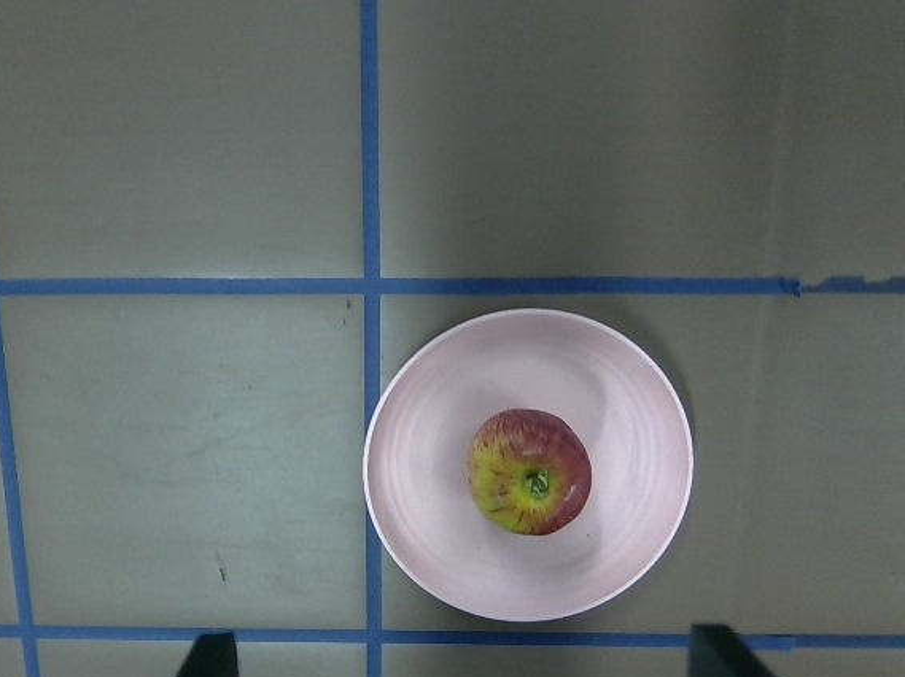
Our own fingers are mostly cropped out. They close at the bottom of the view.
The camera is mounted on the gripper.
1. In order to align with the apple, should the arm translate left or right?
[A] left [B] right
B
2. left or right of the gripper, the plate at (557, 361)?
[A] right [B] left
A
3. Relative to the claw's center line in the wrist camera, how far up or down is the plate?
[A] 0.040 m up [B] 0.040 m down
A
4. How far should the end effector advance along its axis to be level with the plate?
[A] 0.300 m [B] 0.648 m
A
5. How much farther forward along the tool axis is the apple than the fingertips?
[A] 0.422 m [B] 0.240 m
B
